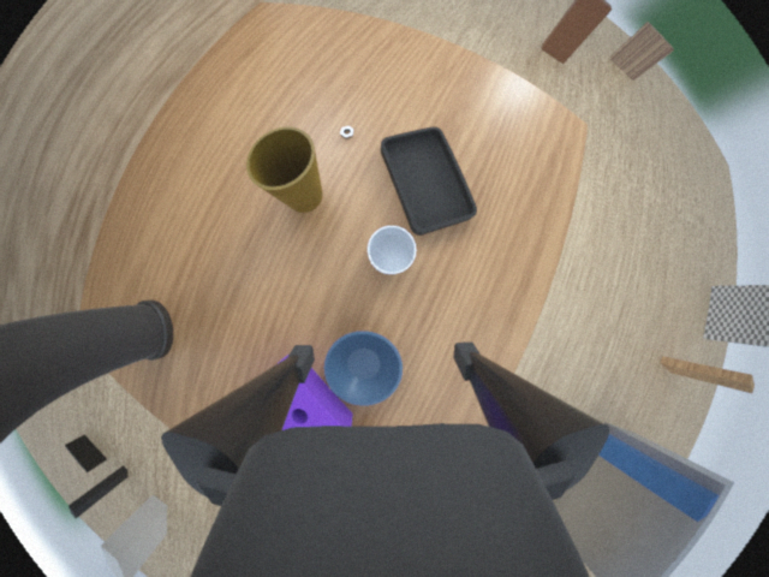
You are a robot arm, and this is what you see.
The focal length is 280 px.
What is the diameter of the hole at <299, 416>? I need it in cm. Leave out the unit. 1.9
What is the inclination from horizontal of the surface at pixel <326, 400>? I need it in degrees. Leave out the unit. 89
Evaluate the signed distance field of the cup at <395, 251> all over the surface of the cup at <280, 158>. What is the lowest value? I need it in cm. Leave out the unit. 7.9
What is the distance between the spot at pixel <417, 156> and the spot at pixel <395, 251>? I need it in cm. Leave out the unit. 13.4
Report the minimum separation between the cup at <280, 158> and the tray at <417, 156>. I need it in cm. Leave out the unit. 8.6
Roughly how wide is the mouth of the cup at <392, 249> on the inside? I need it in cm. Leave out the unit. 5.0
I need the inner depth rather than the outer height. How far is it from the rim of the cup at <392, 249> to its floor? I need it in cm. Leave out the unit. 3.4
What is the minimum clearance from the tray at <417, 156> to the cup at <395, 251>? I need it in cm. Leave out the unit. 1.4
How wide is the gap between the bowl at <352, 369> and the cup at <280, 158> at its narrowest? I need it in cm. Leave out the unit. 15.3
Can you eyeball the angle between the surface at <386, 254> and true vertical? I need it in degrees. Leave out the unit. 90
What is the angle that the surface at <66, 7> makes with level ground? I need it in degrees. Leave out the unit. 90
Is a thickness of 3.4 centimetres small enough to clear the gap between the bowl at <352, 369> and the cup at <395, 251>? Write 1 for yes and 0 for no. 1
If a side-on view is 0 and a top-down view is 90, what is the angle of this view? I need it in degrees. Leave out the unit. 87
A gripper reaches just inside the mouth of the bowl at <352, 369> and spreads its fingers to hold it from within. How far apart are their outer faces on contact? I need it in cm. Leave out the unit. 8.3
